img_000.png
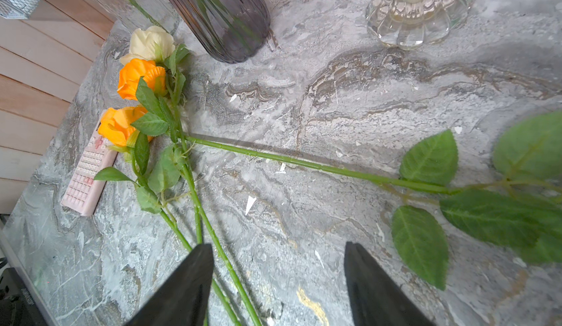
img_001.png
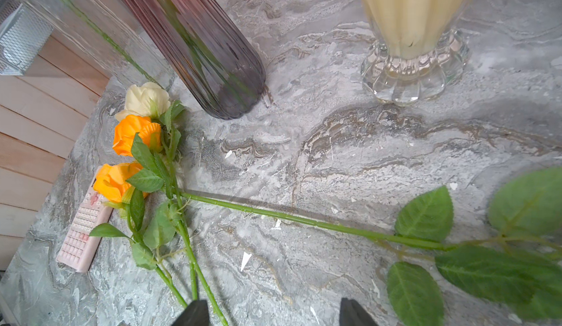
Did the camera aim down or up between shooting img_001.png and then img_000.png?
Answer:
Down
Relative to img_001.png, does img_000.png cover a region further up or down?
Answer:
Down
